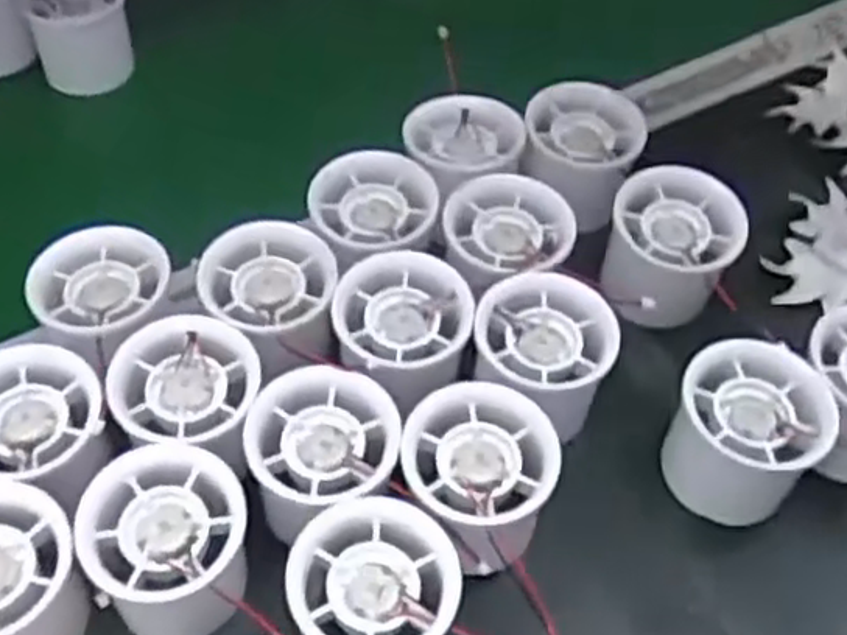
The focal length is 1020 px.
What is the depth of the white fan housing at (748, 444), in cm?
40.8
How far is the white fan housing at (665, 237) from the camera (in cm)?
46.7
